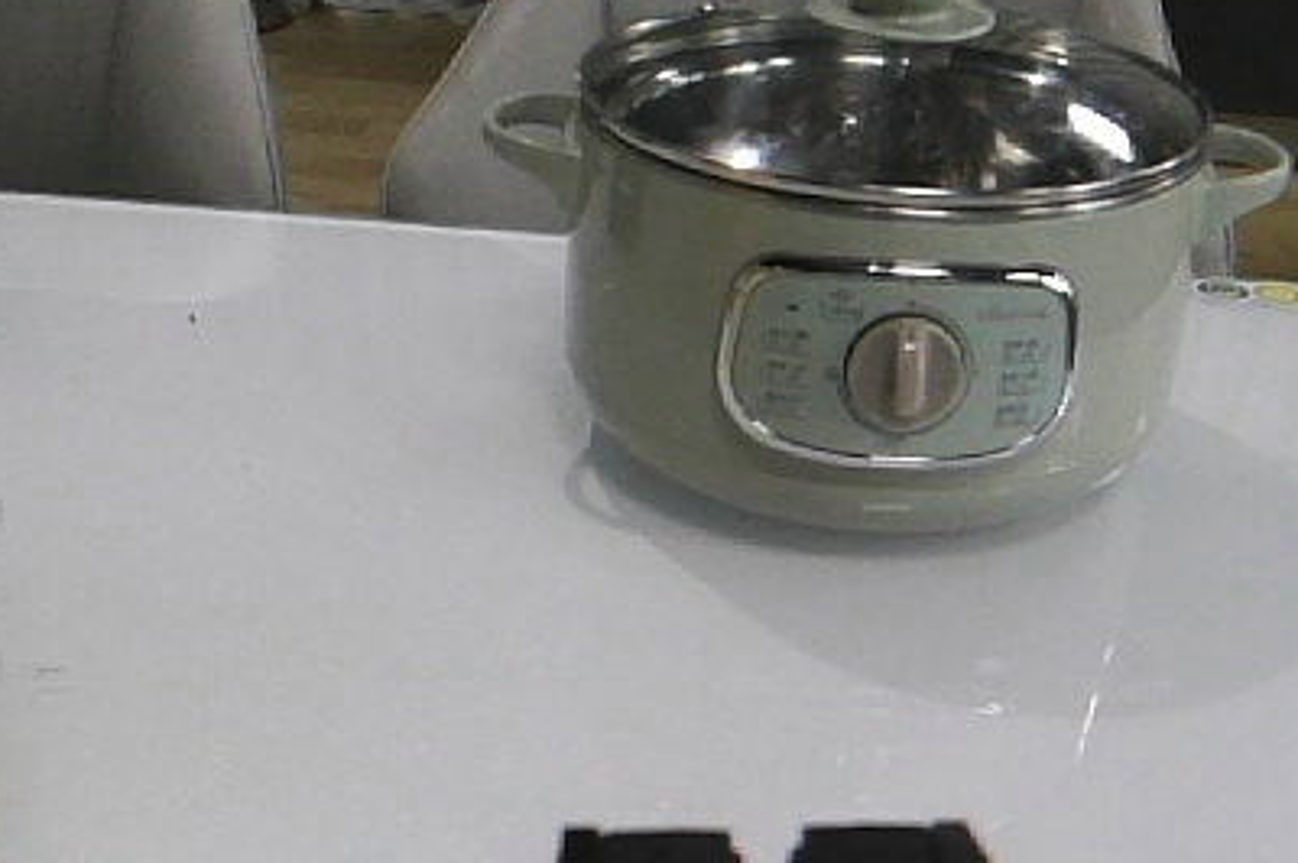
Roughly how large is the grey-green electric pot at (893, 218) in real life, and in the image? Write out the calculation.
Actual size ~ 24.9 cm
Edge pixels: (582, 71), (1158, 417)
Apparent size = sqrt((1158 - 582)**2 + (417 - 71)**2) = 672 px
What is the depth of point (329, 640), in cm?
52.3
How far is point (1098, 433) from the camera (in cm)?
57.3
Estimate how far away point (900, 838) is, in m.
0.11
